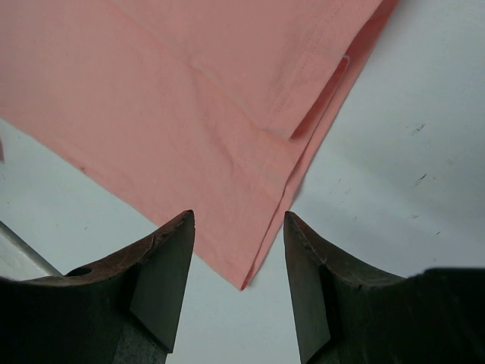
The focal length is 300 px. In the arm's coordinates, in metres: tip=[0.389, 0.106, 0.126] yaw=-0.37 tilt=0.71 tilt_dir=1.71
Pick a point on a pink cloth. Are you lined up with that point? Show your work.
Pink cloth: pixel (198, 105)
Going straight down, the gripper lands at: (296, 170)
Offset right in the image: about -0.092 m
Offset up in the image: about 0.051 m
Image right, in the arm's axes = (cos(yaw), sin(yaw)) = (cos(-0.37), sin(-0.37)) = (0.932, -0.362)
Image up, in the arm's axes = (-sin(yaw), cos(yaw)) = (0.362, 0.932)
Move = offset right * image right + offset up * image up = -0.092 * (0.932, -0.362) + 0.051 * (0.362, 0.932) = (-0.067, 0.081) m
Target = tip + move = (0.389, 0.106) + (-0.067, 0.081) = (0.322, 0.187) m
Length of the move = sqrt((-0.067)^2 + 0.081^2) = 0.105 m
Lined up (within 0.02 m)? 0.105 >= 0.02, so no
